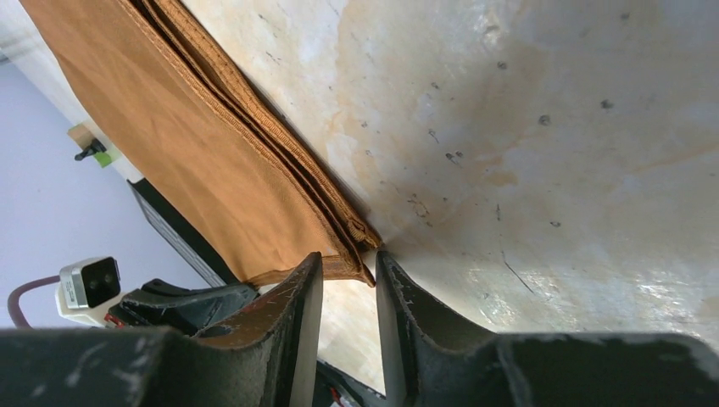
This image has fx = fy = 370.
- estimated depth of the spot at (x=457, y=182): 9.1 cm
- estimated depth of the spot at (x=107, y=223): 71.1 cm
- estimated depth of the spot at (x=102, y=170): 71.8 cm
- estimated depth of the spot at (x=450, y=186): 9.4 cm
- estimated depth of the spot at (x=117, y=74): 20.3 cm
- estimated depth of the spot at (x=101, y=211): 70.9 cm
